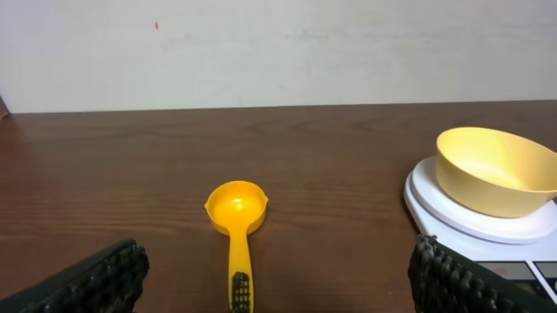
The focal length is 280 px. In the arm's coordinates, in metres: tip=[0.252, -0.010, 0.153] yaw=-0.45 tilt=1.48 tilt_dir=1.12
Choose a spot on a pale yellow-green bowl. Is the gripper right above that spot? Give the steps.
Pale yellow-green bowl: pixel (497, 169)
Going straight down, the gripper lands: below the image
Error right in the image ≈ 0.249 m
Error up in the image ≈ 0.206 m
Image right, in the arm's axes = (cos(yaw), sin(yaw)) = (cos(-0.45), sin(-0.45)) = (0.900, -0.435)
Image up, in the arm's axes = (-sin(yaw), cos(yaw)) = (0.435, 0.900)
Move = error right · image right + error up · image up = 0.249 · (0.900, -0.435) + 0.206 · (0.435, 0.900) = (0.314, 0.077) m
New position = tip + move = (0.252, -0.010) + (0.314, 0.077) = (0.566, 0.067) m
Distance to move = √(0.314² + 0.077²) = 0.323 m
Lined up (within 0.02 m)? 0.323 ≥ 0.02, so no
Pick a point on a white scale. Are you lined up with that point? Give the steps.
White scale: pixel (435, 205)
Going straight down, the gripper lands: below the image
Error right in the image ≈ 0.161 m
Error up in the image ≈ 0.161 m
Image right, in the arm's axes = (cos(yaw), sin(yaw)) = (cos(-0.45), sin(-0.45)) = (0.900, -0.435)
Image up, in the arm's axes = (-sin(yaw), cos(yaw)) = (0.435, 0.900)
Move = error right · image right + error up · image up = 0.161 · (0.900, -0.435) + 0.161 · (0.435, 0.900) = (0.215, 0.075) m
New position = tip + move = (0.252, -0.010) + (0.215, 0.075) = (0.467, 0.065) m
Distance to move = √(0.215² + 0.075²) = 0.228 m
Lined up (within 0.02 m)? 0.228 ≥ 0.02, so no
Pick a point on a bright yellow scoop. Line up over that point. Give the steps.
Bright yellow scoop: pixel (236, 217)
Going straight down, the gripper lands: below the image
Error right in the image ≈ -0.051 m
Error up in the image ≈ 0.171 m
Image right, in the arm's axes = (cos(yaw), sin(yaw)) = (cos(-0.45), sin(-0.45)) = (0.900, -0.435)
Image up, in the arm's axes = (-sin(yaw), cos(yaw)) = (0.435, 0.900)
Move = error right · image right + error up · image up = -0.051 · (0.900, -0.435) + 0.171 · (0.435, 0.900) = (0.028, 0.176) m
New position = tip + move = (0.252, -0.010) + (0.028, 0.176) = (0.280, 0.166) m
Distance to move = √(0.028² + 0.176²) = 0.178 m
Lined up before moving (within 0.02 m)? 0.178 ≥ 0.02, so no
